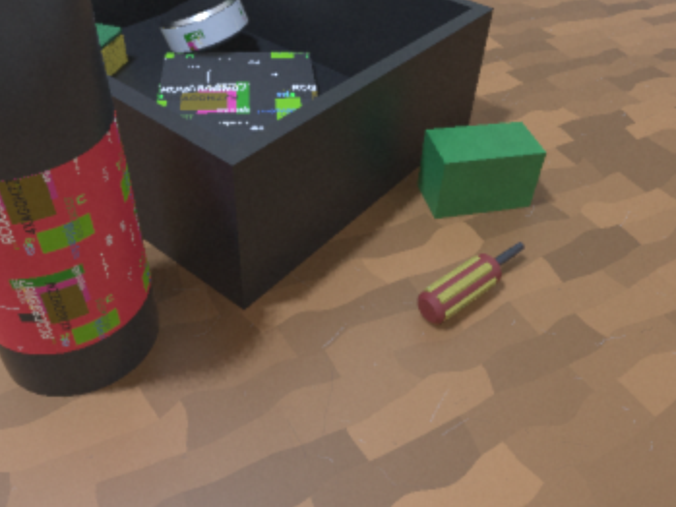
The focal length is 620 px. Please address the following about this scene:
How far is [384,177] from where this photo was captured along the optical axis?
0.49m

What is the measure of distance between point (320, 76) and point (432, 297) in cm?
32.6

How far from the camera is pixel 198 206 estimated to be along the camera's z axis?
1.242 ft

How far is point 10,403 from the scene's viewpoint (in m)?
0.37

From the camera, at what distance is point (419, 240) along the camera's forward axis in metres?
0.47

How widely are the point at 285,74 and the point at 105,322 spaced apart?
0.34 metres

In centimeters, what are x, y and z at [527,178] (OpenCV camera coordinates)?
(15.2, -6.0, 47.7)

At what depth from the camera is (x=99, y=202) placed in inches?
11.68

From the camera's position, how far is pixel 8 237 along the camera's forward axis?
0.28 meters

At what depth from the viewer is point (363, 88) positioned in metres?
0.40

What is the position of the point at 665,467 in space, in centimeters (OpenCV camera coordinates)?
(18.5, 11.9, 34.8)

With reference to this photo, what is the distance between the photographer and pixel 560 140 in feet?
1.88

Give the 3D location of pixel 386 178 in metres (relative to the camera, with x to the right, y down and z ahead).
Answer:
(0.040, -0.061, 0.492)

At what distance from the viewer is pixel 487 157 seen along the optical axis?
452 millimetres
